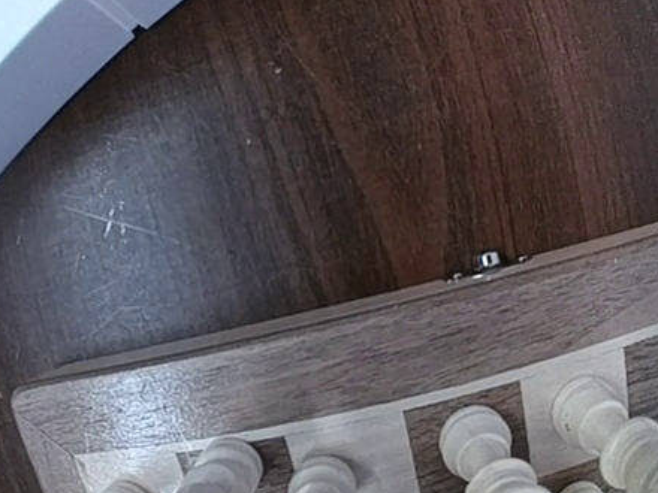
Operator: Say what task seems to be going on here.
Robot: The robot seems to be getting ready to handle pieces on a chessboard, though nothing is being gripped in view.
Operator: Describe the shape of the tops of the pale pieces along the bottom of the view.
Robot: The tops of the pale pieces are rounded.
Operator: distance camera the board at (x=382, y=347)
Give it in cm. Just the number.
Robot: 12.0
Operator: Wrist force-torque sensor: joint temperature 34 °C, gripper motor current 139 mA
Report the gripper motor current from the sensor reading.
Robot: 139 mA
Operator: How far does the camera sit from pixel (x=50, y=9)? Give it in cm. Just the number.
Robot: 10.2
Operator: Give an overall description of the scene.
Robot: A wooden chessboard with pale pieces on it sits on a dark wood-grain surface that has some light scratches. A small metal clasp is fixed to the board's outer edge, and part of a pale grey curved object shows in the top left corner.
